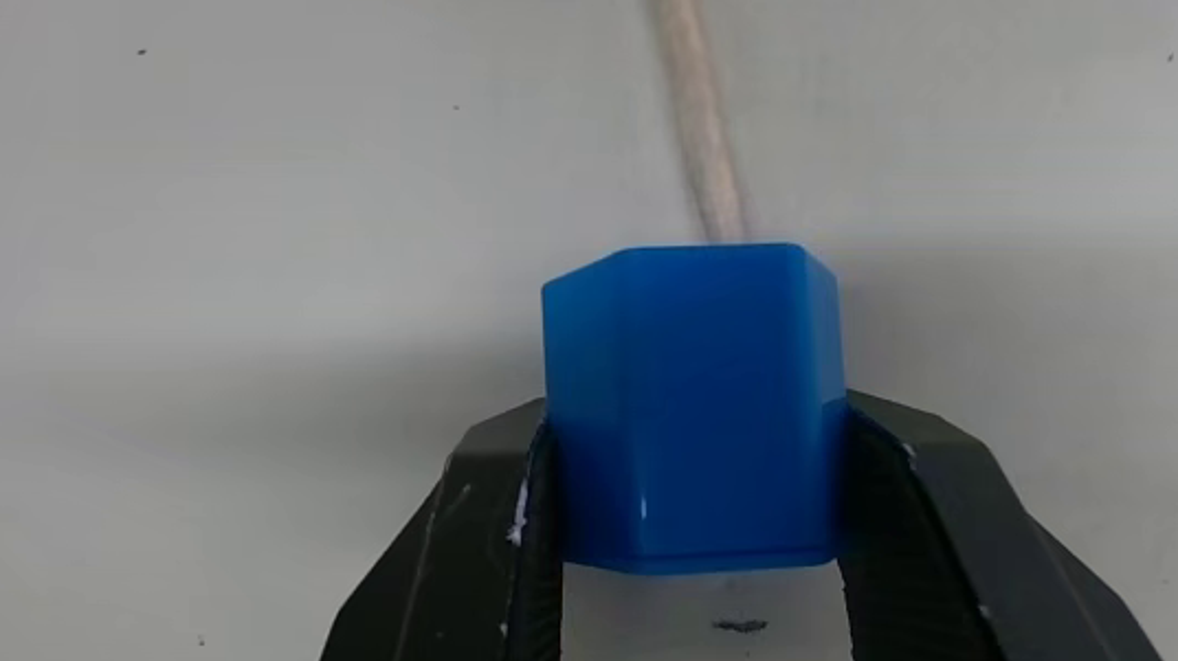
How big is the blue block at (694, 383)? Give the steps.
Physical size ≈ 3.0 cm
Opposite edges: (688, 247), (703, 572)
Size in pixels = √((703 - 688)² + (572 - 247)²) = 325 px
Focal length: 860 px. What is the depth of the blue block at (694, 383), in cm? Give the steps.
Depth = focal length × physical size / size in pixels = 860 × 3.0 / 325 = 7.9 cm
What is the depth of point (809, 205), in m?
0.101
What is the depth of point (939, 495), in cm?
7.1
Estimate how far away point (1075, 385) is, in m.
0.099
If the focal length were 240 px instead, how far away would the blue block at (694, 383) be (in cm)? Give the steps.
Depth = focal length × physical size / size in pixels = 240 × 3.0 / 325 = 2.2 cm
